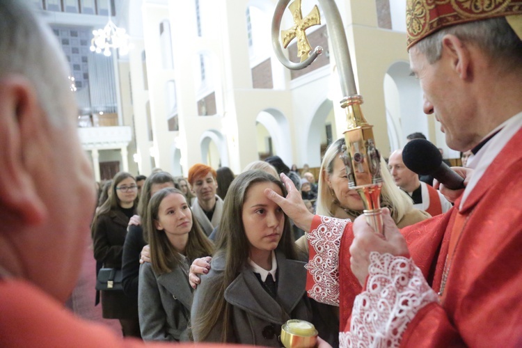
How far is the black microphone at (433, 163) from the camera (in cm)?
128.2
